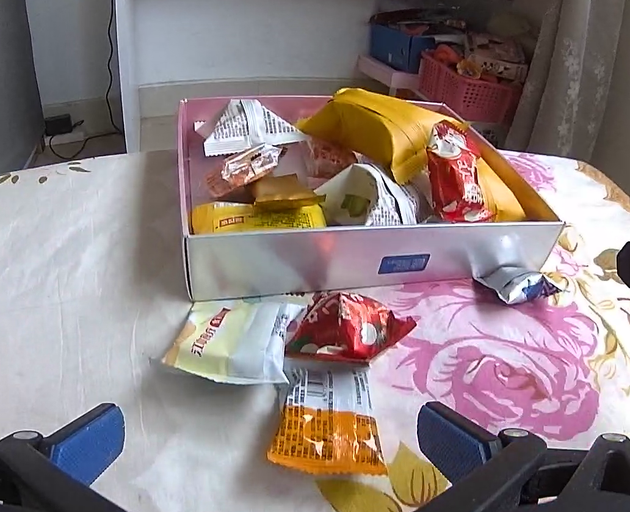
Is point [62, 137] less than 30 in out from the lens? Reply YES or NO.
NO
How far from the camera would you say the silver-and-blue packet located at [516, 283] is? Tell me briefly.
Somewhere near 10.7 in.
Estimate the camera's range to the red wrapper located at [458, 176]. Answer in a sentence.
I'd estimate 10.5 in.
Distance of the large yellow bag located at [387, 127] relative to the orange snack packet located at [326, 426]? Tell me briefly.
Best guess: 7.6 in.
What depth would a depth sensor at the camera report for the orange snack packet located at [326, 426]? Tell me briefly.
Depth: 7.3 in.
Any idea how far the red wrapper located at [458, 176] is from the floral tablecloth located at [30, 264]? Tell me briefly.
Close to 10.8 in.
Tell me how far into the scene the large yellow bag located at [387, 127] sits, measured from the camera. Answer in a sentence.
It's about 11.4 in away.
dist the silver-and-blue packet located at [516, 283] to the silver box located at [336, 261]? Tell me briefly.
Roughly 4.7 in.
